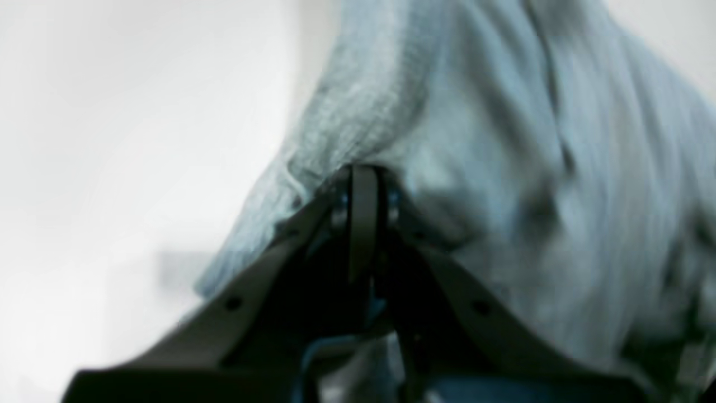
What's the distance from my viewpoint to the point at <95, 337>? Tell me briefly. That's 98 millimeters.
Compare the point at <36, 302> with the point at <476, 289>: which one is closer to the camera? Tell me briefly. The point at <476, 289> is the nearer one.
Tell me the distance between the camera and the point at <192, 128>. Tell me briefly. The depth is 102 millimeters.
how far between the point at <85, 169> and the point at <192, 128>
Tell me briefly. Close to 35 millimeters.
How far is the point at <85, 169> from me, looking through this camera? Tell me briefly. Maybe 95 millimeters.
